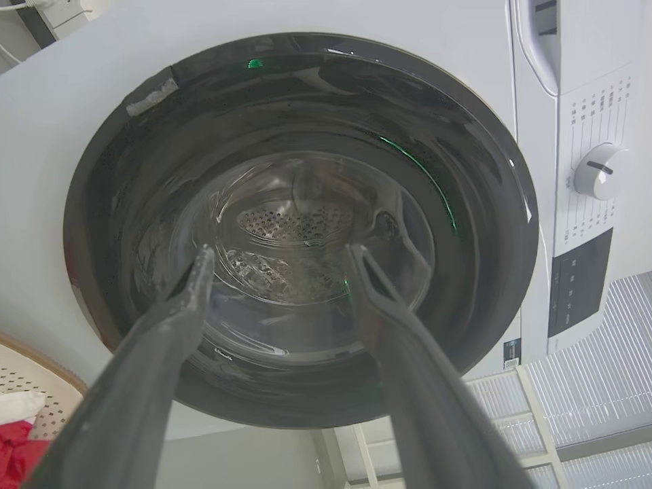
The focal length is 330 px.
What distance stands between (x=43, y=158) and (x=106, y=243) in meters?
0.107

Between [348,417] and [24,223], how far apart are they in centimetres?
49.3

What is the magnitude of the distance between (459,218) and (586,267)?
0.259 m

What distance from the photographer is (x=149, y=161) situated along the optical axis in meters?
0.288

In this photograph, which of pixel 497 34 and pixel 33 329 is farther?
pixel 33 329

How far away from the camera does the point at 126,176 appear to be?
29.2 centimetres

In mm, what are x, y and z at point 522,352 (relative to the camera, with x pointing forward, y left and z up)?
(563, -309, -171)

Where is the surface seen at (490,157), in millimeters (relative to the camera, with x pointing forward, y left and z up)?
(314, -147, 78)

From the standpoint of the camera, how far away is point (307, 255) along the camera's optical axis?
0.455m

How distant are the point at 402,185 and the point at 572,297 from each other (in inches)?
13.69

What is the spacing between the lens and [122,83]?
0.885 feet

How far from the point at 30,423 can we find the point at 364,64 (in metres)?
0.624

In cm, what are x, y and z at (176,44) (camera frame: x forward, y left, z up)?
(25.8, 12.4, 16.8)

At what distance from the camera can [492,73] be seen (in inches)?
12.41

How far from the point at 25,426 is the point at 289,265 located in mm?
442

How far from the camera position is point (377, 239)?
0.427 meters

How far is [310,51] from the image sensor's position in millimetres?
254

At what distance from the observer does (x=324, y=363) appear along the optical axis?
48.2cm

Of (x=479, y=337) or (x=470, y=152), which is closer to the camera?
(x=470, y=152)

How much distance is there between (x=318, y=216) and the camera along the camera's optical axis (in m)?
0.419

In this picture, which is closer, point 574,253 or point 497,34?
point 497,34
